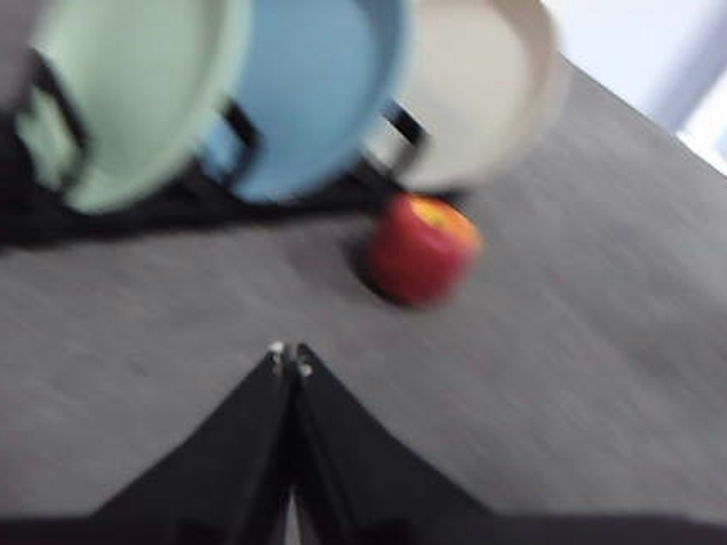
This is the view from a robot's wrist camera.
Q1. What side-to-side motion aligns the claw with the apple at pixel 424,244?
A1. Right: 9.0 cm

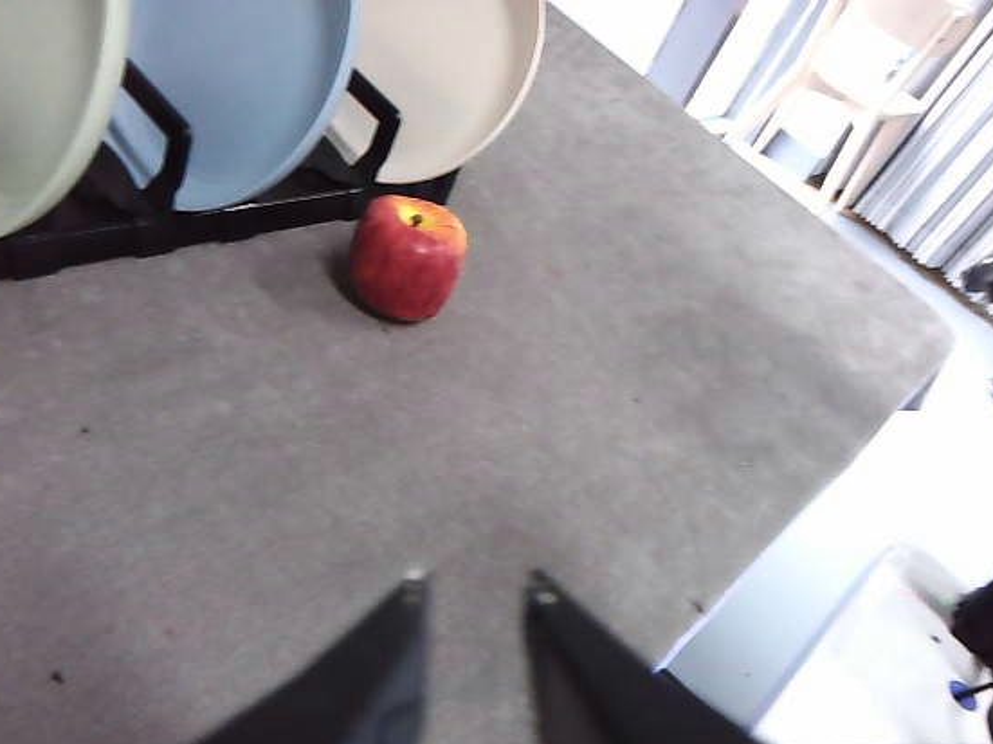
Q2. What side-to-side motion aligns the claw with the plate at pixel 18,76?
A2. Left: 22.7 cm

